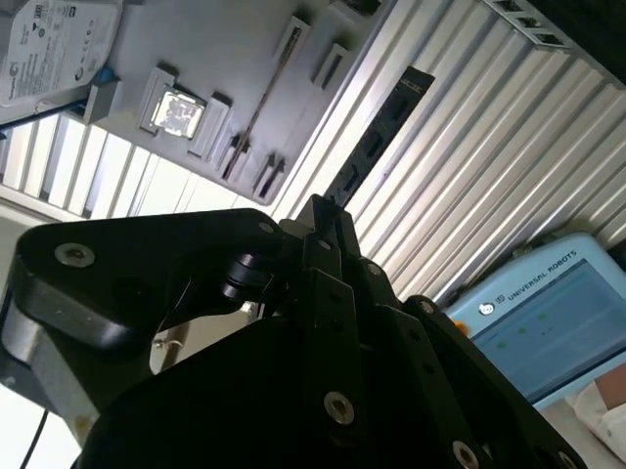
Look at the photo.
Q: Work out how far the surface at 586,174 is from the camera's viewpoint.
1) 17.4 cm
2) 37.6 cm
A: 2) 37.6 cm
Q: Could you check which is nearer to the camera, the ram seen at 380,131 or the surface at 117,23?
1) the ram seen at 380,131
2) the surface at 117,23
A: 1) the ram seen at 380,131
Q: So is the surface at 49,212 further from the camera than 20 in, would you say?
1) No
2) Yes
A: 1) No
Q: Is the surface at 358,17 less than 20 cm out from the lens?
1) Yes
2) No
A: 2) No
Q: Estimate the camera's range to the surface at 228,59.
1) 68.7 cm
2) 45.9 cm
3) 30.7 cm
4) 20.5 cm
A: 3) 30.7 cm
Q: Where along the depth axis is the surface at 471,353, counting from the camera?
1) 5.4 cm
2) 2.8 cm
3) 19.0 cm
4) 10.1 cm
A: 4) 10.1 cm
